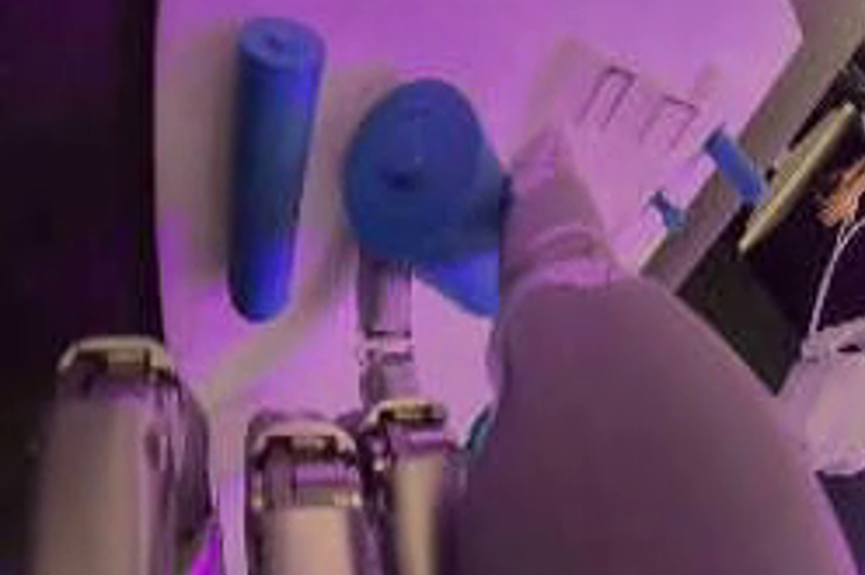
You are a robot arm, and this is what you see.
I need the length of the blue cylinder at column 273, row 165. [mm] Number only. -> 49
The blue cylinder at column 273, row 165 is how far from the camera? [mm] Number only. -> 72
